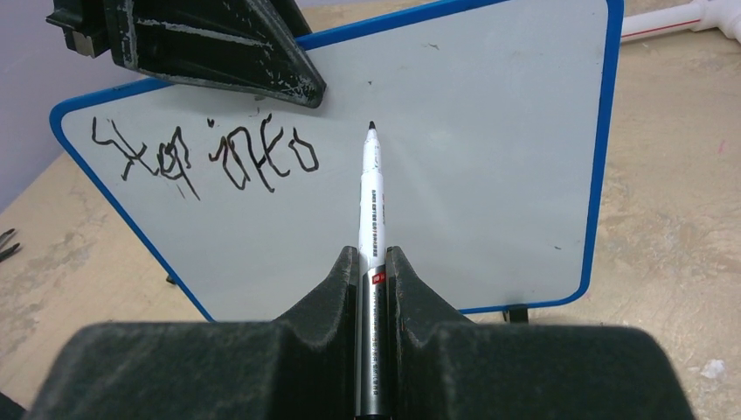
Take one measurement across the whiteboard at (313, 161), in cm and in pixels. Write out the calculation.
Actual size ≈ 29.5 cm
Endpoints: (83, 169), (606, 151)
Apparent size = √((606 - 83)² + (169 - 151)²) = 523 px
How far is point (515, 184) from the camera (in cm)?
20.3
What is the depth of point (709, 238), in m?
0.290
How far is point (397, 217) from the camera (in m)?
0.226
